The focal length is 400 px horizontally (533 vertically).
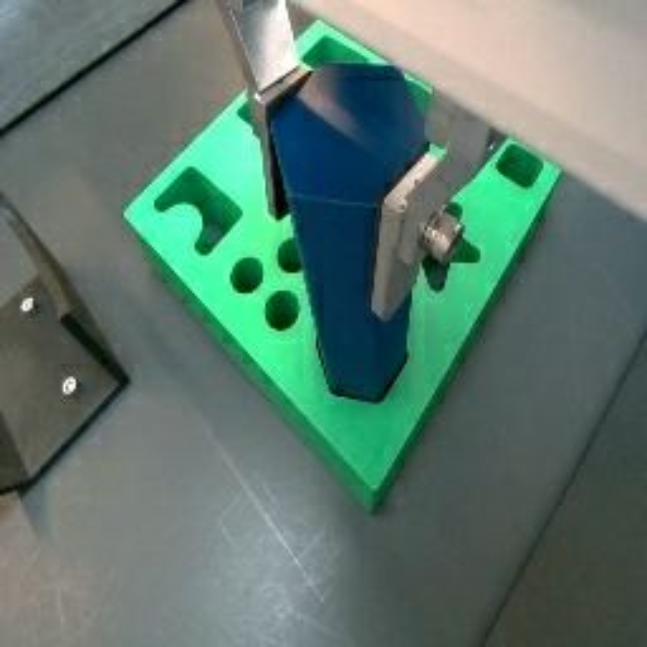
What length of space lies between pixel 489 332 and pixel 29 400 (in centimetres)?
32.7

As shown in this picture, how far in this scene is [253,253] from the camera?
0.258 metres

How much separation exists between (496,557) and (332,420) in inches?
4.43

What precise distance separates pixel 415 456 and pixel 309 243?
16.0 cm

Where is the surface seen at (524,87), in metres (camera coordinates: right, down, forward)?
(0.035, -0.030, 0.066)

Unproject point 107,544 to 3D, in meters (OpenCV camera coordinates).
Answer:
(-0.129, 0.103, 0.242)

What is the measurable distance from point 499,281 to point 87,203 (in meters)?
0.346

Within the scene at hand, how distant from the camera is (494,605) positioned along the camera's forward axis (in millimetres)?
215

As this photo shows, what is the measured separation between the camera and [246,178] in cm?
28.4

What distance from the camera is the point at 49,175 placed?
373 millimetres

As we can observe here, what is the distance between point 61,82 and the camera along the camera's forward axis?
0.419 meters

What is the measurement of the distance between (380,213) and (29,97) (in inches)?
18.12

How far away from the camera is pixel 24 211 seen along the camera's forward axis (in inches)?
14.10

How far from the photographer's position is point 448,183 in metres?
0.100

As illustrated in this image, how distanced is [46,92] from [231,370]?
33.5 cm

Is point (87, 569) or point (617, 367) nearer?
point (87, 569)

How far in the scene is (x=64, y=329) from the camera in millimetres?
298

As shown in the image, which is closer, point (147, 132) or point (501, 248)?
point (501, 248)

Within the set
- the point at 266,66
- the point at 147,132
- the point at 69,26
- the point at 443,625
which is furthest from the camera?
the point at 69,26

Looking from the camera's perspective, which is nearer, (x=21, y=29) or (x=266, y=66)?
(x=266, y=66)

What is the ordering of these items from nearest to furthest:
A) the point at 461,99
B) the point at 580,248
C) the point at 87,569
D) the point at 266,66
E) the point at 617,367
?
the point at 461,99
the point at 266,66
the point at 87,569
the point at 617,367
the point at 580,248

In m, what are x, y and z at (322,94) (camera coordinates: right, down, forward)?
(0.002, -0.056, 0.128)

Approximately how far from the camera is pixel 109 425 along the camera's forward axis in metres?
0.272
